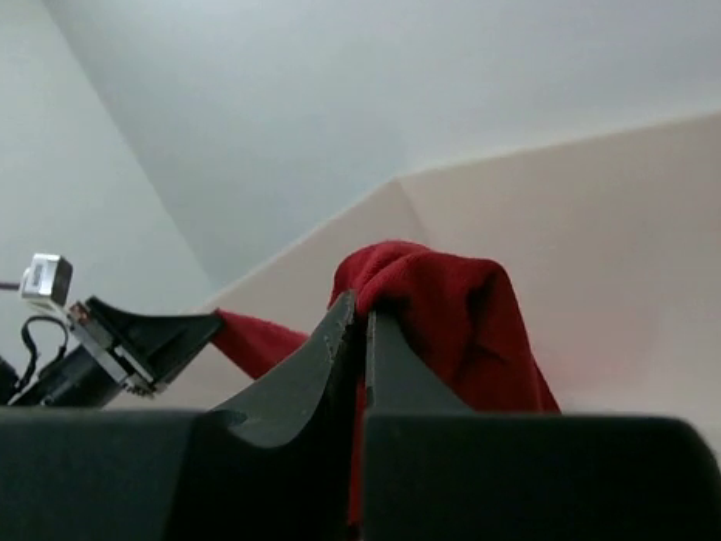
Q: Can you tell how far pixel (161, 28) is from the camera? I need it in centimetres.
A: 149.1 centimetres
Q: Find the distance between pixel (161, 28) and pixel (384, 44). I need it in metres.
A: 0.754 metres
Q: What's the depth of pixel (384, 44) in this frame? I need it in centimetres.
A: 100.8 centimetres
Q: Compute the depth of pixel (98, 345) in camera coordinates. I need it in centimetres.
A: 53.6 centimetres
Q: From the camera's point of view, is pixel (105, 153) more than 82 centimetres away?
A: yes
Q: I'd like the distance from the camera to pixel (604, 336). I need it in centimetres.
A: 96.5 centimetres
